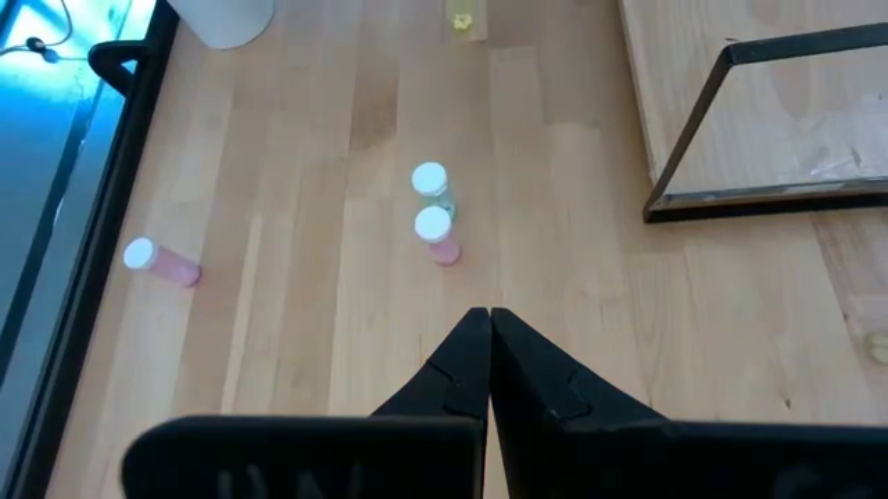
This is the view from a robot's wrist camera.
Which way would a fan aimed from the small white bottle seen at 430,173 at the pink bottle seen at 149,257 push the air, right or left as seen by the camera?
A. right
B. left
B. left
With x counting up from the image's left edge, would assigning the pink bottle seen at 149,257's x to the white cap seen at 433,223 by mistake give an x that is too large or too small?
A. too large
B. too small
B. too small
